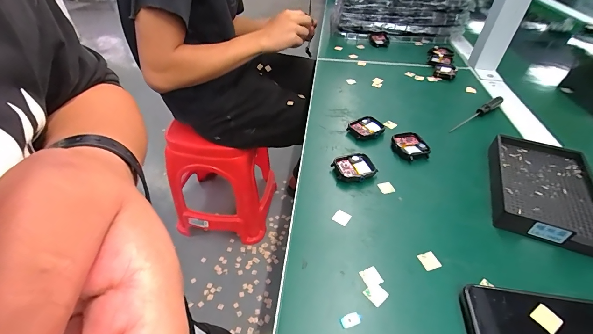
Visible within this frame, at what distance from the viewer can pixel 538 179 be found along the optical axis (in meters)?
0.315

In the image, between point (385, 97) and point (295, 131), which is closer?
point (385, 97)

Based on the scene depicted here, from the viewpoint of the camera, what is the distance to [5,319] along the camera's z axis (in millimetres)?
75

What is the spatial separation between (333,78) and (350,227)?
32.5 centimetres

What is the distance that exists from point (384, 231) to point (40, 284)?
0.840ft

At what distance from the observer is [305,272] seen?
250mm

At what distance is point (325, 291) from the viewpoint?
0.239 metres

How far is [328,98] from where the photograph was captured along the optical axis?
47.4cm

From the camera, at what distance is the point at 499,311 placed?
0.216 metres

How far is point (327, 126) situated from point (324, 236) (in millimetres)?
186

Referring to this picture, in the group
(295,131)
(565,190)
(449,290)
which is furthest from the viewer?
(295,131)

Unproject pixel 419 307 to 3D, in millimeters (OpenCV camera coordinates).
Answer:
(98, 112, 230)

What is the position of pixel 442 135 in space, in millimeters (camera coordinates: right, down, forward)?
(204, -44, 403)

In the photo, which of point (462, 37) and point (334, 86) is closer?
point (334, 86)

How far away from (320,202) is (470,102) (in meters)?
0.327

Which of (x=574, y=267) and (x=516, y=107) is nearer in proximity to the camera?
(x=574, y=267)

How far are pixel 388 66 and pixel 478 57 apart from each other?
0.207 meters

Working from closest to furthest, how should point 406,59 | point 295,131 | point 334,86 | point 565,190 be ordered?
point 565,190 < point 334,86 < point 406,59 < point 295,131

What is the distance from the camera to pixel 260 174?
1.300 m

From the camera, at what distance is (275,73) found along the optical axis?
84.2cm

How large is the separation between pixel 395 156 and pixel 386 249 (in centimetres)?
14.0

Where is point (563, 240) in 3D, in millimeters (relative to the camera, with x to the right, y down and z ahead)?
(243, 67, 262)

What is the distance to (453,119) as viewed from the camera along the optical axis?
0.426m
